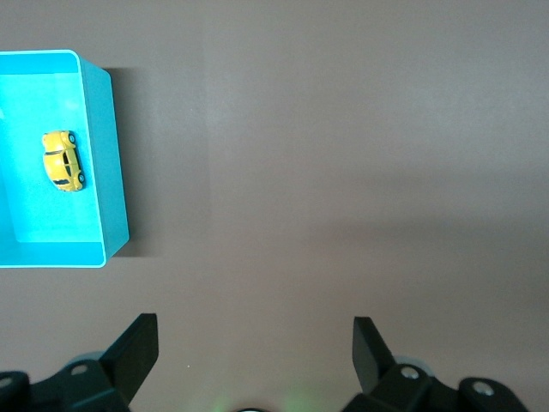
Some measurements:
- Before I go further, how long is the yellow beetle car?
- around 0.10 meters
